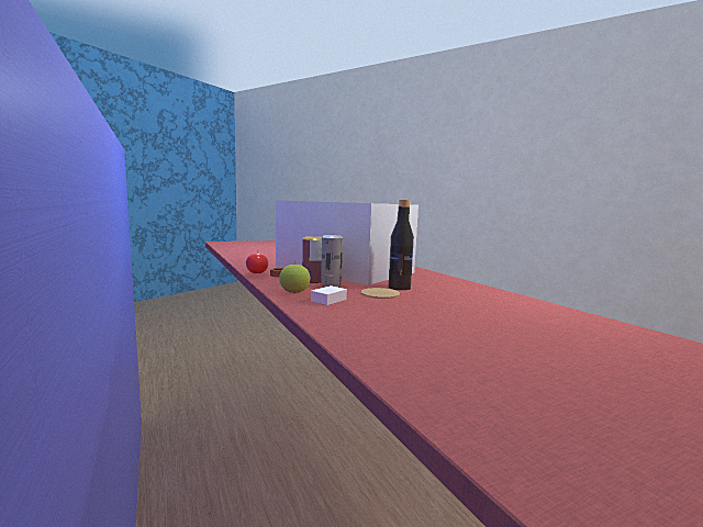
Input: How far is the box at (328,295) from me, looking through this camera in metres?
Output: 0.801 m
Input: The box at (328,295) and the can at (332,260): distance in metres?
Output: 0.164 m
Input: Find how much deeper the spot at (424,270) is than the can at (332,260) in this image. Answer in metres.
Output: 0.323 m
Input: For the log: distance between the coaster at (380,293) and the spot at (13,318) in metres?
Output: 0.689 m
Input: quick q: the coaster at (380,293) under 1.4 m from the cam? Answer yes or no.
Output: Yes
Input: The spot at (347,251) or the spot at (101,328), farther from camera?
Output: The spot at (347,251)
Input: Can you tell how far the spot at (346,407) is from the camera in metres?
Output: 2.098 m
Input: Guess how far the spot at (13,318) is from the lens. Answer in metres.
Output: 0.317 m
